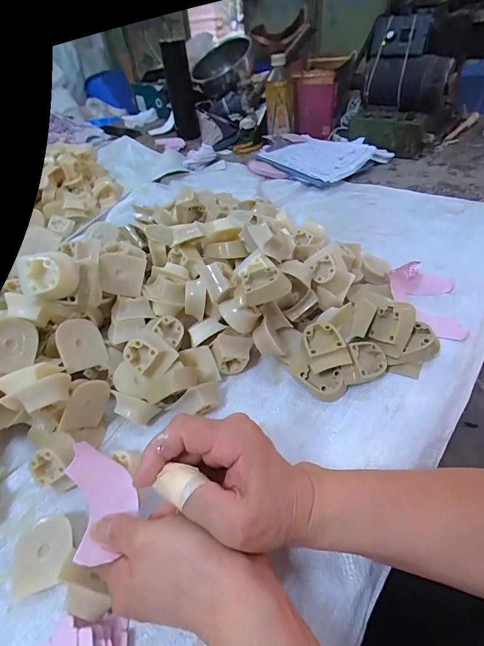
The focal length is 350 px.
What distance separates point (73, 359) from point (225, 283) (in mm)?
163

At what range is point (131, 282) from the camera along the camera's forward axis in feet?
1.218

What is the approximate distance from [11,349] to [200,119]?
0.867 metres

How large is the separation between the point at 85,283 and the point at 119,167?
628 mm

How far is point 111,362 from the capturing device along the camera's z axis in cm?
35.6

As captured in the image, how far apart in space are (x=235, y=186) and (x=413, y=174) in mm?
350

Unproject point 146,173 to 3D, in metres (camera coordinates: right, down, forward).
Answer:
(-0.215, -0.336, 0.792)

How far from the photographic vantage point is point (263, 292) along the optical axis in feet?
1.101

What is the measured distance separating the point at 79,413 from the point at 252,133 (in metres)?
0.880

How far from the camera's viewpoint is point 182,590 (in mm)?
185

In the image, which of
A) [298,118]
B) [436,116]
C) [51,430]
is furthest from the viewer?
[298,118]

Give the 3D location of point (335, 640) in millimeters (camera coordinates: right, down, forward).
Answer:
(60, 203, 226)

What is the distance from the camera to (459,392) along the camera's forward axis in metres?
0.354

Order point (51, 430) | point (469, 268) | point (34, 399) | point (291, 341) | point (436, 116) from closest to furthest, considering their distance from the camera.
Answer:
point (34, 399)
point (51, 430)
point (291, 341)
point (469, 268)
point (436, 116)

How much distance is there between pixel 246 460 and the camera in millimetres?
208

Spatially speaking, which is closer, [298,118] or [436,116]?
[436,116]

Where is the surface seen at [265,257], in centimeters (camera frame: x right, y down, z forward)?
(2.6, -7.1, 38.1)

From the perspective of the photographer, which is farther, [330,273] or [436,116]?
[436,116]

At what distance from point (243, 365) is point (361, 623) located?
0.731 feet

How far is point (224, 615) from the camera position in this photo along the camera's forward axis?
176 millimetres

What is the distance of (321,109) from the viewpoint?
80.8 cm

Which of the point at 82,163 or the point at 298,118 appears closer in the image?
the point at 82,163

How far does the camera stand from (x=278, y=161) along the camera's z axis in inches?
28.76
